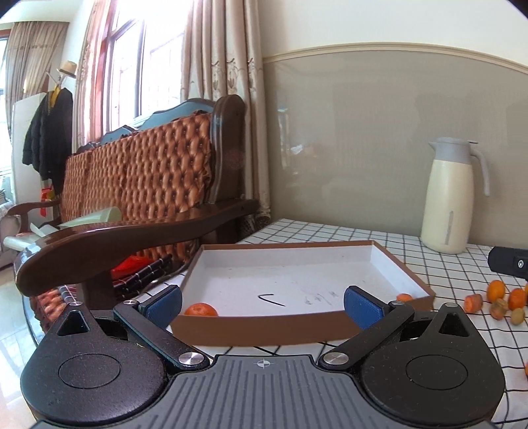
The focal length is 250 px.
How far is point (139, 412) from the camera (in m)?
0.04
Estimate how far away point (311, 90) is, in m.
0.66
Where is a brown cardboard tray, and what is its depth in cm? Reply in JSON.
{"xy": [264, 327], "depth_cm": 24.9}
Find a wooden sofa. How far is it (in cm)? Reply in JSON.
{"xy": [148, 184], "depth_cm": 79.7}
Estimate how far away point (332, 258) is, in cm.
45.3
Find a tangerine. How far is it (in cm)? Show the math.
Pixel: (201, 310)
Opposite edges: (186, 308), (216, 310)
Span in the image = √((216 - 186)² + (310 - 308)²) = 30 px
Physical span ≈ 3.5 cm
Distance = focal length × physical span / span in the image = 250 × 3.5 / 30 = 29.2 cm
